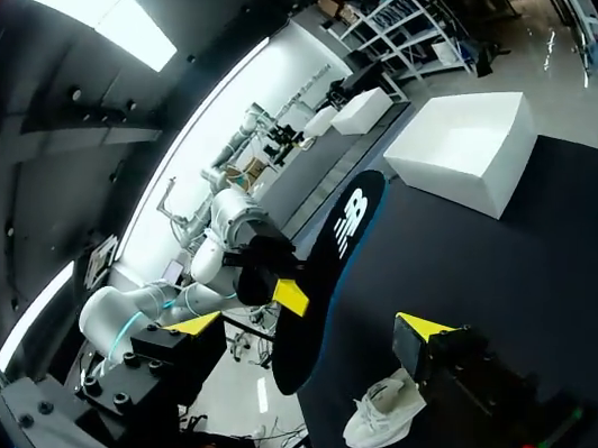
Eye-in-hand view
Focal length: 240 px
### Going by depth from the camera, is the shoe at (384, 410) the nearer one relative to the insole at (323, 280)? Format: JSON
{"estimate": false}

### Is the gap between the camera and pixel (483, 236) smaller than 1 m? Format: JSON
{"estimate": true}

### Distance from the shoe at (384, 410) to the insole at (323, 280)? (in meters) Format: JSON
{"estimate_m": 0.26}

### what depth is pixel (455, 67) at
(in meters) Format: JSON
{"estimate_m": 2.39}

### Estimate the distance from the camera to pixel (198, 148). (in meters) Format: JSON
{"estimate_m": 4.15}

### How far away does pixel (242, 84) sit from the point where this was shot? (in meters) Format: JSON
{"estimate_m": 3.95}

### Looking at this photo, what's the depth of pixel (470, 76)? (in meters) Format: JSON
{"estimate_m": 1.99}

### Taking depth into account, what's the distance between pixel (198, 148) and pixel (162, 145)? (in meters) Format: JSON
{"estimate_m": 0.79}

